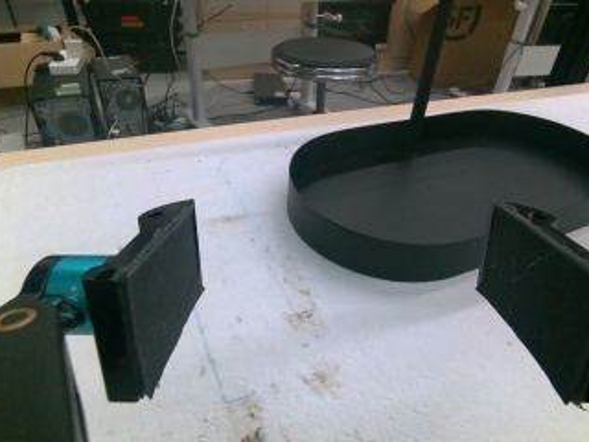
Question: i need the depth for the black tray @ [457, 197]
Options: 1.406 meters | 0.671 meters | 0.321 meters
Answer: 0.321 meters

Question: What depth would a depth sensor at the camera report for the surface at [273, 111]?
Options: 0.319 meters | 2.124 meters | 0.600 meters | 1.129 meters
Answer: 2.124 meters

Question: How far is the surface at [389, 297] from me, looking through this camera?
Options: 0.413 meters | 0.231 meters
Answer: 0.231 meters

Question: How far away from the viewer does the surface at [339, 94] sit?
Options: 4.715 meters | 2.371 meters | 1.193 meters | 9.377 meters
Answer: 2.371 meters

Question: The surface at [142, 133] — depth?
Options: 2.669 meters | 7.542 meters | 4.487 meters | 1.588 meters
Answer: 1.588 meters

